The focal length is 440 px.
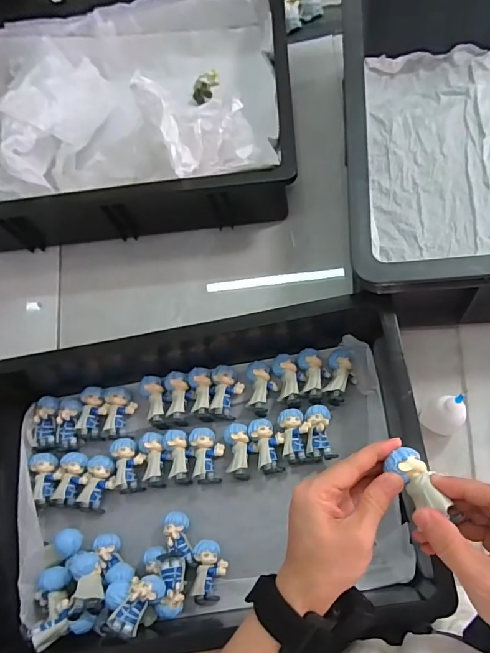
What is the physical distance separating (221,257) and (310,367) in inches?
8.12

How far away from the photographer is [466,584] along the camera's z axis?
8.43 inches

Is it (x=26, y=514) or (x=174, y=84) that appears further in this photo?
(x=174, y=84)

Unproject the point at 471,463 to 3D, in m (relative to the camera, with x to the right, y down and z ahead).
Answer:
(0.249, 0.151, 0.428)

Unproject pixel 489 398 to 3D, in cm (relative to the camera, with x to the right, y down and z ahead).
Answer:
(27.4, 8.2, 44.6)

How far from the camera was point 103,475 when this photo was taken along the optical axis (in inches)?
19.30

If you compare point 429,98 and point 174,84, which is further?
point 174,84

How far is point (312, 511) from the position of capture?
255 mm

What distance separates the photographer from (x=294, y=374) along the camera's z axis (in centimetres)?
48.9

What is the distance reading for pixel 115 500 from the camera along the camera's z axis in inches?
19.46

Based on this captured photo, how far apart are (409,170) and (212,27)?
0.326 metres

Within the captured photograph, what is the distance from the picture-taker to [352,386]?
0.489m

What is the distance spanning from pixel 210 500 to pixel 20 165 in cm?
42.5

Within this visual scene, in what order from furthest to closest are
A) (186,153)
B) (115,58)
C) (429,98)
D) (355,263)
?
1. (115,58)
2. (429,98)
3. (186,153)
4. (355,263)

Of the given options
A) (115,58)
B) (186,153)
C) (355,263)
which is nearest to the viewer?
(355,263)

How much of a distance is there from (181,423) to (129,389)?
8.0 centimetres

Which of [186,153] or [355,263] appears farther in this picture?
[186,153]

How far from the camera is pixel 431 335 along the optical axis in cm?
50.5

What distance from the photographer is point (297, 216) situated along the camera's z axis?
66.2cm

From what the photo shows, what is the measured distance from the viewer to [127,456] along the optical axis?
1.605 feet

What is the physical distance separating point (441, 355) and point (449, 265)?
0.129 m

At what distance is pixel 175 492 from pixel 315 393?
197mm

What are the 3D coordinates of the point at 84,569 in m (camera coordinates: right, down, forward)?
(-0.159, 0.247, 0.416)
